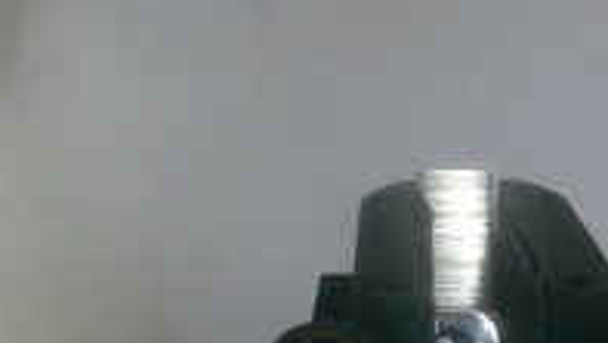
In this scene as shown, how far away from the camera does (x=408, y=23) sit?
0.260 m

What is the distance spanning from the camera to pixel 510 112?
0.770 ft

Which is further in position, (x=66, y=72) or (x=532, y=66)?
(x=66, y=72)

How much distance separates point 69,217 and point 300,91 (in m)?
0.093

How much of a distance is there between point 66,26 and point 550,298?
10.21 inches

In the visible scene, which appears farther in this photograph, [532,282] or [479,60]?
[479,60]

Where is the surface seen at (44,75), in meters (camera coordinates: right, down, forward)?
(-0.099, -0.037, 0.279)

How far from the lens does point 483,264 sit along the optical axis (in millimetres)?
100

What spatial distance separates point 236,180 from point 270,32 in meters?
0.065

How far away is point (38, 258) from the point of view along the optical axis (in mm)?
243

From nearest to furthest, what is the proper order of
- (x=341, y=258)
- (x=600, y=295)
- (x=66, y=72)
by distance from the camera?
(x=600, y=295)
(x=341, y=258)
(x=66, y=72)

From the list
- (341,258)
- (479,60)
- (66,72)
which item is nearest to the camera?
(341,258)

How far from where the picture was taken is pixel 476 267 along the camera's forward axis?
100 mm

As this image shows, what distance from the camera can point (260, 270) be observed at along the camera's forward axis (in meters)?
0.225

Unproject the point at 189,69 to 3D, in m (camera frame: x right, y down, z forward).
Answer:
(-0.043, -0.039, 0.269)

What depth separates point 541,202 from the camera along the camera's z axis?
0.100m

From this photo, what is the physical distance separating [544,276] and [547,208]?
0.072ft

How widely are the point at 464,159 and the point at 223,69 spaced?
0.326 feet

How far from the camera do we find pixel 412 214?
96 mm

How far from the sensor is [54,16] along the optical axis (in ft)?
0.962

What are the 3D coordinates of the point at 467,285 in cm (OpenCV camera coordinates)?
(2.5, 1.7, 9.8)

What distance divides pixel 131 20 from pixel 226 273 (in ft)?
0.391

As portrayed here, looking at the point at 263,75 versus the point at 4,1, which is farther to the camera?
the point at 4,1
